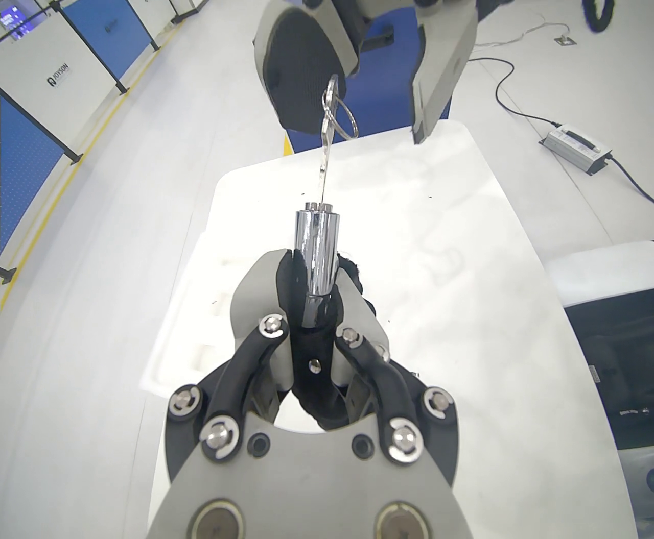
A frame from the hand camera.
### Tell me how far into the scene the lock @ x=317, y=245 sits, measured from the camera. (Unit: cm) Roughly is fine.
11 centimetres

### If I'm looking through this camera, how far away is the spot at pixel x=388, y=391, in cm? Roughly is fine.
7 centimetres

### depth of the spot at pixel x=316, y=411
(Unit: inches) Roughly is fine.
4 inches

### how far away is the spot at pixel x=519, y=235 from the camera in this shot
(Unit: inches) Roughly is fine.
15 inches

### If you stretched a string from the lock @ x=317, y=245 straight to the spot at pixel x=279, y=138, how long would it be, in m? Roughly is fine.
1.84 metres

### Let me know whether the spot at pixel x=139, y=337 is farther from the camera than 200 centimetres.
Nope

